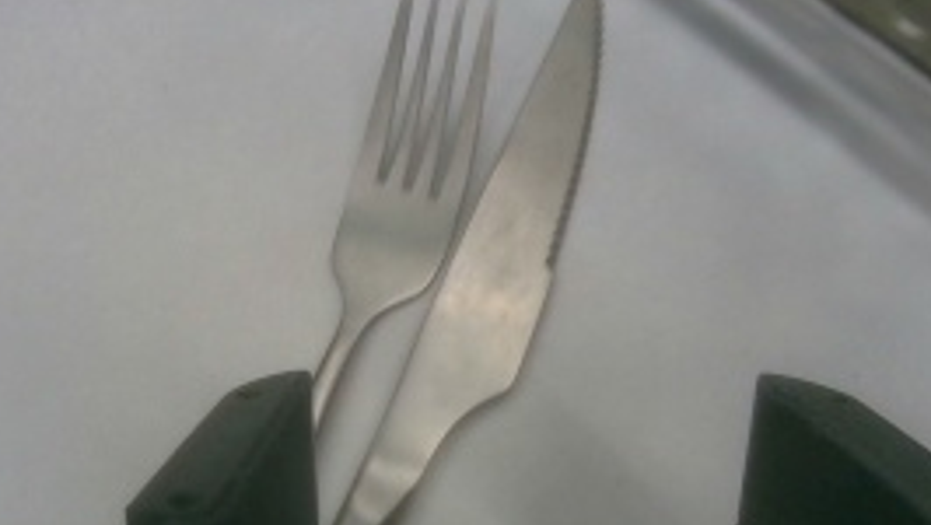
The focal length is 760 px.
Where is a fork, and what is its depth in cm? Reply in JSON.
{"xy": [414, 169], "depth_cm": 16.1}
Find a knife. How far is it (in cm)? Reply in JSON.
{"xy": [474, 337], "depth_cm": 15.1}
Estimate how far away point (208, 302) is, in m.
0.16
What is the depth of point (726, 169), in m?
0.16
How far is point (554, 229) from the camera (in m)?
0.16
